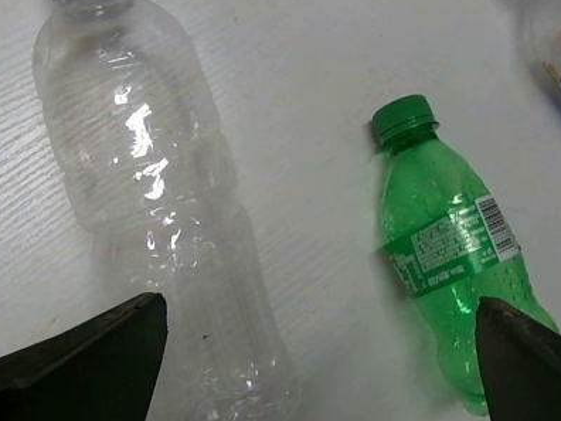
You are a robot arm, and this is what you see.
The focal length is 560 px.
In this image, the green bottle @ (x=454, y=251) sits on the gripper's right.
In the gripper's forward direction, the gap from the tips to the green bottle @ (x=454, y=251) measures 7.7 centimetres.
